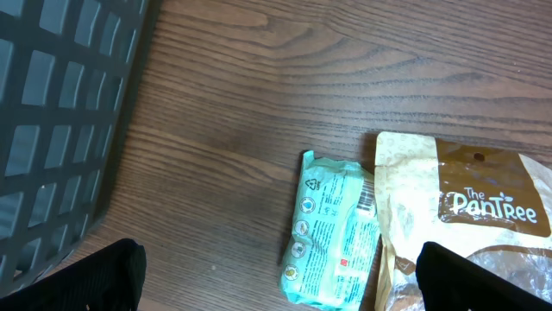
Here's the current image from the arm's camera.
Prompt: Horizontally in the photo, is the path from the teal packet to the brown pouch to the right or to the left?
Response: Right

Prompt: Which sideways direction is away from the label for the gripper, left or right?
Response: Left

Prompt: If the robot picked up the teal packet, which way would it have to carry it in the image to reach the label, down or up?
Response: Up

